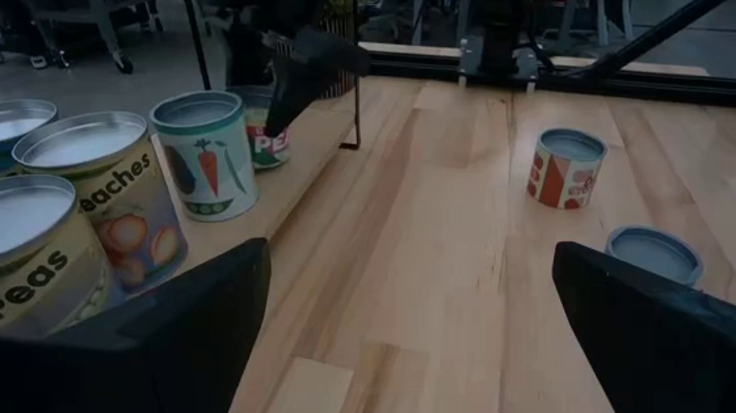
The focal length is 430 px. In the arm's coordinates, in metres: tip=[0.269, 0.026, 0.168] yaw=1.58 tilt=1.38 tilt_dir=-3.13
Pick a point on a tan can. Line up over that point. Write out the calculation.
Tan can: pixel (37, 283)
Going straight down, the gripper lands: below the image
Offset right in the image ≈ -0.156 m
Offset up in the image ≈ 0.046 m
Image right, in the arm's axes = (cos(yaw), sin(yaw)) = (cos(1.58), sin(1.58)) = (-0.009, 1.000)
Image up, in the arm's axes = (-sin(yaw), cos(yaw)) = (-1.000, -0.009)
Move = offset right × image right + offset up × image up = -0.156 × (-0.009, 1.000) + 0.046 × (-1.000, -0.009) = (-0.045, -0.156) m
New position = tip + move = (0.269, 0.026) + (-0.045, -0.156) = (0.224, -0.130) m
Length of the move = √((-0.045)² + (-0.156)²) = 0.162 m
Lined up already (within 0.02 m)? 0.162 ≥ 0.02, so no
